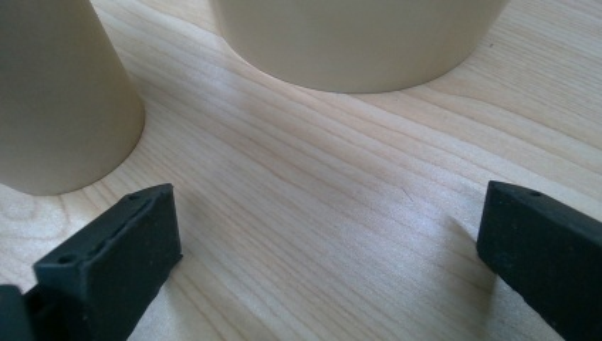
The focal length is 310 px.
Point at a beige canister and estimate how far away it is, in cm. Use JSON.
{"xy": [335, 46], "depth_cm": 10.5}
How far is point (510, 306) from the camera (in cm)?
8.8
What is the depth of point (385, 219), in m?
0.10
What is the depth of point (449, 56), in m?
0.12
